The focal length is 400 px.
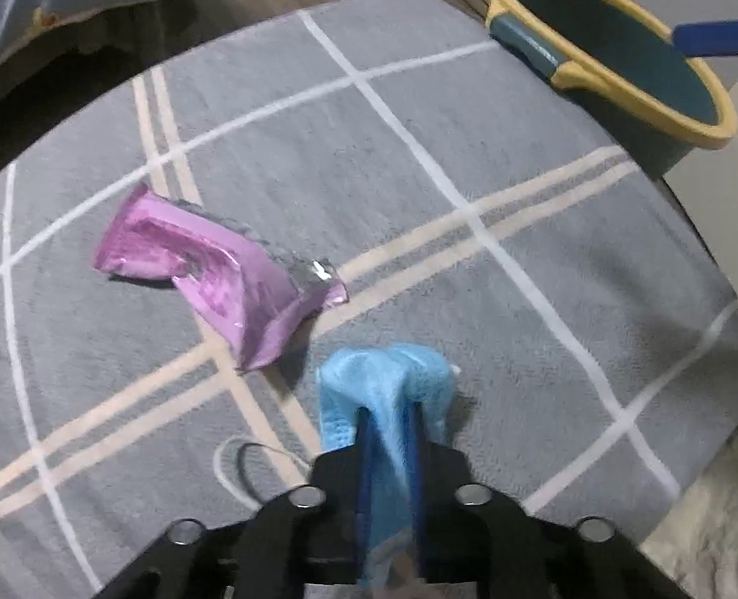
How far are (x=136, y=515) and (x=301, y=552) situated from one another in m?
0.118

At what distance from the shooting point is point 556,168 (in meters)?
0.201

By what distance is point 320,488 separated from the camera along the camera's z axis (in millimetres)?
81

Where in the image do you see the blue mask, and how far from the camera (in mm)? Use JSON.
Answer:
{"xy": [382, 386], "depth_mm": 117}

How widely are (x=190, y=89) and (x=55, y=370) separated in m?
0.187

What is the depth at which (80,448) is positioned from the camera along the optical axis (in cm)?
13.7

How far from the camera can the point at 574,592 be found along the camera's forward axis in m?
0.051

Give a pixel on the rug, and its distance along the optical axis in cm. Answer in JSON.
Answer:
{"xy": [521, 257], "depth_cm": 17.9}

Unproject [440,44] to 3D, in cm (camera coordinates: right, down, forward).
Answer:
(4.8, -18.4, 23.9)

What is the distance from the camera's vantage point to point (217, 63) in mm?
226

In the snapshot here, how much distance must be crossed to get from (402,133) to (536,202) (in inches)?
3.20

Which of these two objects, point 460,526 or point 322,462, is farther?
point 322,462

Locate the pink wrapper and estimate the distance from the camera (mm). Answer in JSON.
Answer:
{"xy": [218, 277], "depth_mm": 148}

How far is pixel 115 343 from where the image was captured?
15.7 centimetres

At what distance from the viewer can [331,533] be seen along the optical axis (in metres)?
0.068

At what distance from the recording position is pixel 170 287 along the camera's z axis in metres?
0.169

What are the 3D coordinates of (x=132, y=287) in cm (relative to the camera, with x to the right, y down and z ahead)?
(-11.4, -0.7, 16.8)

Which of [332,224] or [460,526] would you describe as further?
[332,224]

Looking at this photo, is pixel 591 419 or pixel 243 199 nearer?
pixel 591 419

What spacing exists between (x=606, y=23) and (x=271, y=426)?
1.672ft
